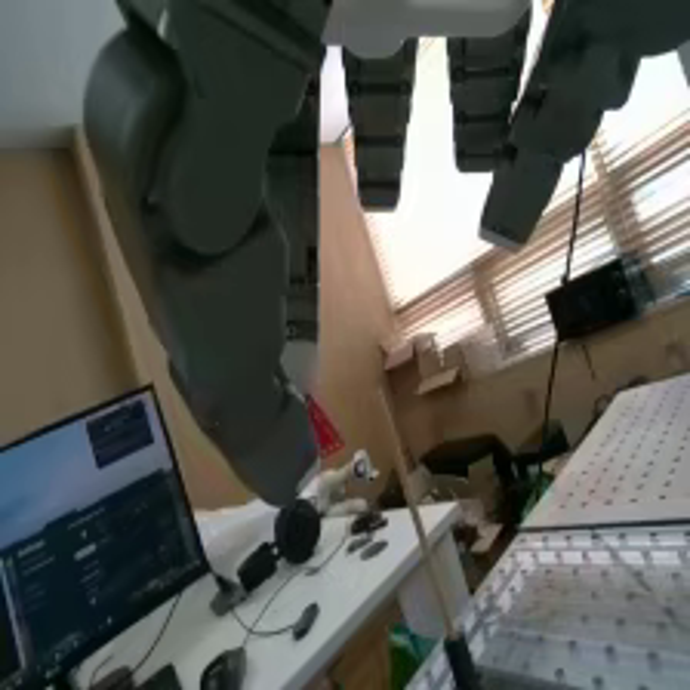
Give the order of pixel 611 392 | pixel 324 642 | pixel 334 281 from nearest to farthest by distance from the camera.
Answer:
pixel 324 642 → pixel 611 392 → pixel 334 281

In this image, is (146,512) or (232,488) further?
(232,488)

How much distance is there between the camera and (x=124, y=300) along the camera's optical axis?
2.41 meters

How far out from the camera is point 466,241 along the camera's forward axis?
3.29 meters

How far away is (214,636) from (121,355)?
2.10m

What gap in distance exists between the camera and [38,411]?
2.23 metres

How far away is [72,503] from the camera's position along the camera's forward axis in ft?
2.62

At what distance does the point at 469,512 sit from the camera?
2308 mm

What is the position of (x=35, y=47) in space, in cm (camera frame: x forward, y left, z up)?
(224.3, 167.7, 119.2)

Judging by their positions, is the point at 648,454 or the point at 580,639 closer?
the point at 580,639

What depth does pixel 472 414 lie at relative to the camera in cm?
317.0

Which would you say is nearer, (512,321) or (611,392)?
(611,392)

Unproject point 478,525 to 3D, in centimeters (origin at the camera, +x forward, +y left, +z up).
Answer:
(223.1, -68.7, -72.6)

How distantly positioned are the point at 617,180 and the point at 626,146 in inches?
5.55

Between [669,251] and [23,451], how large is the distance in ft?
9.36

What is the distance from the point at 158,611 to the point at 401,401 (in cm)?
284.7

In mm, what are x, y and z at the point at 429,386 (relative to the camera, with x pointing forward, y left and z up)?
(3310, -628, -253)

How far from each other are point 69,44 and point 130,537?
243.0 cm

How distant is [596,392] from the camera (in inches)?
98.02

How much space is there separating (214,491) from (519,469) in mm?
1800

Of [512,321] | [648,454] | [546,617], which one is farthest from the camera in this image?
[512,321]

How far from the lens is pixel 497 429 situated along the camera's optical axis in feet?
9.93

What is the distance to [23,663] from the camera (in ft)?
2.30
